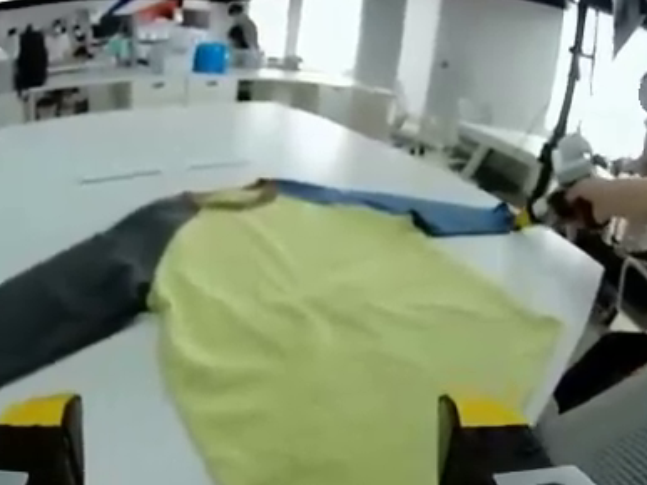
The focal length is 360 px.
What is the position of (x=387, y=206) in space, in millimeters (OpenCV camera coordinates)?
(93, -52, 512)

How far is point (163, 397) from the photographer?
0.652 feet

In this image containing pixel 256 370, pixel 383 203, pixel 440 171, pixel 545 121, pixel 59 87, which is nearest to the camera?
pixel 256 370

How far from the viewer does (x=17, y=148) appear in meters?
0.540

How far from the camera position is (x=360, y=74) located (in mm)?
4085

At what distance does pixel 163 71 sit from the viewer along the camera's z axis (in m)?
2.079

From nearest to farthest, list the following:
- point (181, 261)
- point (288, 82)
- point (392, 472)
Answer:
1. point (392, 472)
2. point (181, 261)
3. point (288, 82)

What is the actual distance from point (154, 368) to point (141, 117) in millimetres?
830

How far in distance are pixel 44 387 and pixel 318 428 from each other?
0.189 metres

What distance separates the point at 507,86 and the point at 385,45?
160.9cm

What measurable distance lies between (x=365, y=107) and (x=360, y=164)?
2922 mm

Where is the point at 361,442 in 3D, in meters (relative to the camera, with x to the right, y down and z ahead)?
(0.029, 0.125, 0.199)

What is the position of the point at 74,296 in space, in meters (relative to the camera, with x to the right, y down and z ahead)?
(-0.206, 0.045, 0.241)

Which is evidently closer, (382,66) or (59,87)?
(59,87)

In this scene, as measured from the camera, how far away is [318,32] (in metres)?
4.811

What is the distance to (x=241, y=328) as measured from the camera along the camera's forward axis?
26.6 cm

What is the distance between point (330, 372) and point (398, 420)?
62 mm

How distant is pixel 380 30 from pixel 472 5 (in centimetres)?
147.3

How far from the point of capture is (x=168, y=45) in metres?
2.011

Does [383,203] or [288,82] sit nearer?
[383,203]

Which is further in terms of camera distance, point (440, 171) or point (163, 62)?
point (163, 62)

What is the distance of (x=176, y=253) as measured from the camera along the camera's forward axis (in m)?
0.326

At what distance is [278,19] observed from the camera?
5200 millimetres
